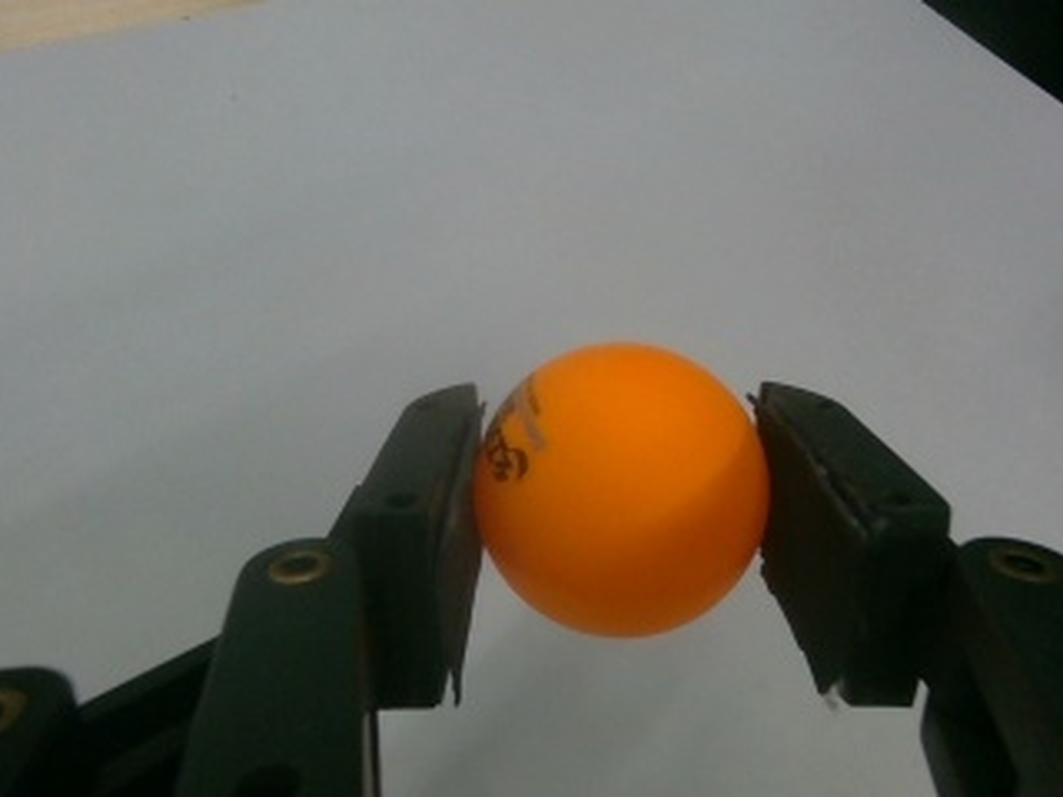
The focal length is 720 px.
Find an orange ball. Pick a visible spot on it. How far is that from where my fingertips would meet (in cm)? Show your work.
Where the fingertips would meet: at (610, 446), depth ~ 11.4 cm
Orange ball: at (619, 466), depth ~ 7.2 cm
Forward = object depth - fingertip depth = 7.2 - 11.4 = -4.2 cm
Right of the fingertips ~ -0.3 cm
Down from the fingertips ~ -0.1 cm
Total distance = sqrt(forward**2 + right**2 + down**2) = sqrt((-4.2)**2 + (-0.3)**2 + (-0.1)**2) = 4.2 cm
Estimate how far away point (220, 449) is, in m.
0.184
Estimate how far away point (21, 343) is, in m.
0.186
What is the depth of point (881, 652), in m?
0.071
